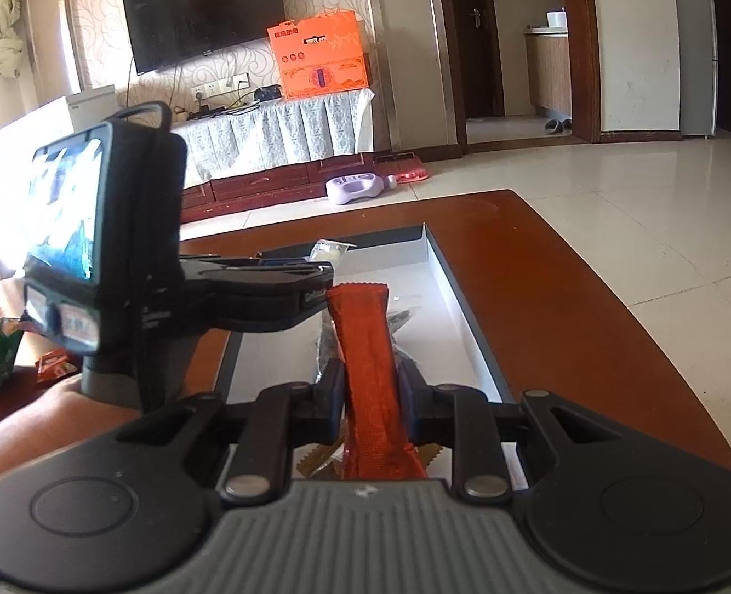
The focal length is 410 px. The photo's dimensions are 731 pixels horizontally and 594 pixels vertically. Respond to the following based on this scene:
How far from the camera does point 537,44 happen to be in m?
2.867

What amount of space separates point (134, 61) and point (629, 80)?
326.1 centimetres

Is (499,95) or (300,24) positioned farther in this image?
(499,95)

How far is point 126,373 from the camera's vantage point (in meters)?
0.140

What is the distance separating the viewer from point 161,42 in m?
1.814

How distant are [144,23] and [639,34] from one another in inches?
128.07

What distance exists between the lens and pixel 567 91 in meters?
2.633

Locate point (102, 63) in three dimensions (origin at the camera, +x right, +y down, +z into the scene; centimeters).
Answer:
(-171.6, -147.0, 190.8)

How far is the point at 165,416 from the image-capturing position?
0.242 ft

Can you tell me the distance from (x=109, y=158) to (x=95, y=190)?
0.012 meters

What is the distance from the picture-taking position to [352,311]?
142 mm

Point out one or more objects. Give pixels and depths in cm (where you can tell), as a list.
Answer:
- long orange-red packet [366, 338]: 13.2 cm
- dark small packet [402, 354]

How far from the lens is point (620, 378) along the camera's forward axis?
0.775ft

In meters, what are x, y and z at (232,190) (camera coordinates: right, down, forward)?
(-0.695, -0.544, 1.994)

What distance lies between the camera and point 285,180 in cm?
197.5

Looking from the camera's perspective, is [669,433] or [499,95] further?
[499,95]

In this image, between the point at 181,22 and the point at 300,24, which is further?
the point at 181,22

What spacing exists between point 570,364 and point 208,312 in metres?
0.235
